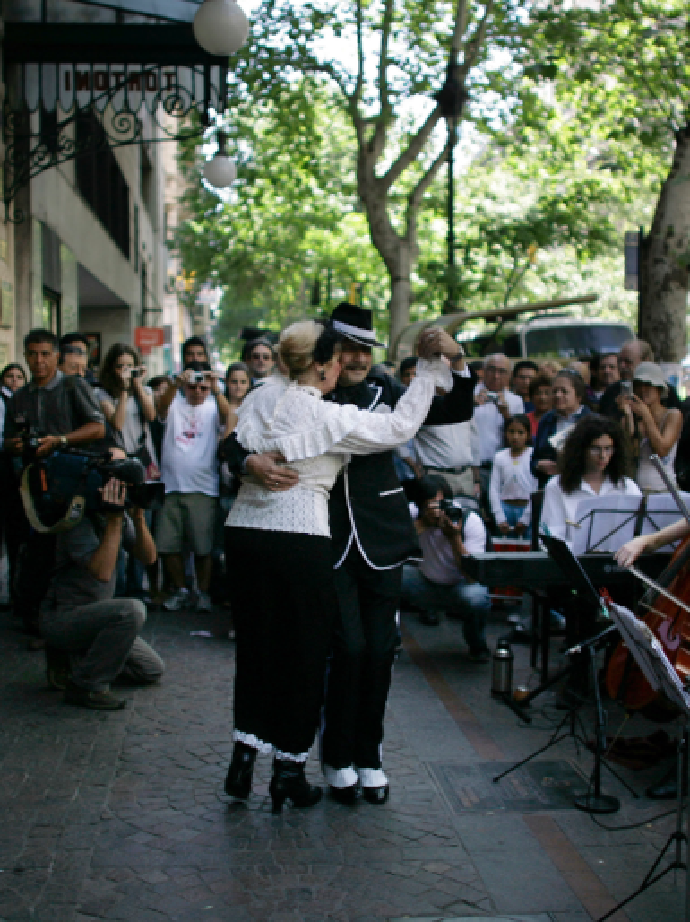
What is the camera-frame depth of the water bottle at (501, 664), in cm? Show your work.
Edge pixels: (503, 638), (501, 696)
Actual size across the view ≈ 33.4 cm
Apparent size = sqrt((503 - 501)^2 + (696 - 638)^2) = 58 px
Focal length ≈ 1150 px
Distance = focal length * actual size / apparent size = 1150 * 33.4 / 58 = 662.2 cm
